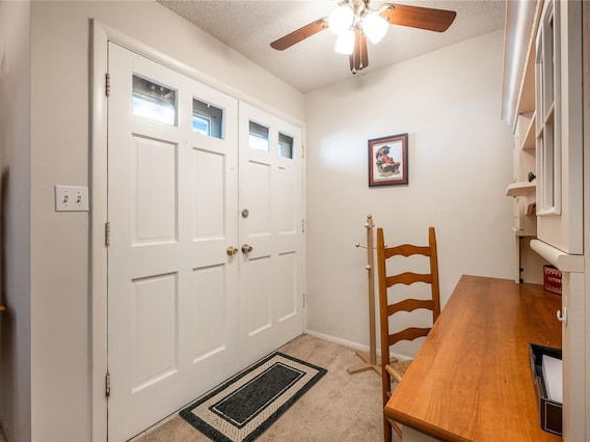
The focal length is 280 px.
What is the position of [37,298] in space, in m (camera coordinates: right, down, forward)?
(-1.13, 0.34, 1.29)

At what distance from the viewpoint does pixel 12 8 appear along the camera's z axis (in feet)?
4.94

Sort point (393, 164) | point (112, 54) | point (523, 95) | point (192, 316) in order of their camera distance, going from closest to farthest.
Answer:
point (523, 95) < point (112, 54) < point (192, 316) < point (393, 164)

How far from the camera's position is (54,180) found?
133 centimetres

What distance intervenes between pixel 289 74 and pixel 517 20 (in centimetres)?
182

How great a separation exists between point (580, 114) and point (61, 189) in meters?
1.79

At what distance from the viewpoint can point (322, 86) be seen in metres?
2.72

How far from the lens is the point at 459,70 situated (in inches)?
79.3

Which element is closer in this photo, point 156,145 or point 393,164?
point 156,145

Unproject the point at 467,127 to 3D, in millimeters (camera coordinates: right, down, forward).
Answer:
(1281, -694, 1988)

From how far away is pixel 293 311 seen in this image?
2698 mm

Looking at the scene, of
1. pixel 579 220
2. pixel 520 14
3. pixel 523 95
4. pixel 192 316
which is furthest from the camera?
pixel 192 316

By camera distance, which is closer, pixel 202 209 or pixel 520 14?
pixel 520 14

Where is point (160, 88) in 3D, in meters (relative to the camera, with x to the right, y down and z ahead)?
(-0.82, -0.81, 1.75)

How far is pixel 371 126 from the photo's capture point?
7.98ft

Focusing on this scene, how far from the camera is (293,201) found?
2.71 metres

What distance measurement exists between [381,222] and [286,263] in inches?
37.5

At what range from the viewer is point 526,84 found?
3.71 feet

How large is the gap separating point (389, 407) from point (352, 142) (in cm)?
224

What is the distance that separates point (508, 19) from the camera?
1.07m

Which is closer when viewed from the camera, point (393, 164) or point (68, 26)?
point (68, 26)

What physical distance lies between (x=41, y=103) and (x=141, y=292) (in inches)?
39.9

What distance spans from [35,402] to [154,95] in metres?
1.63
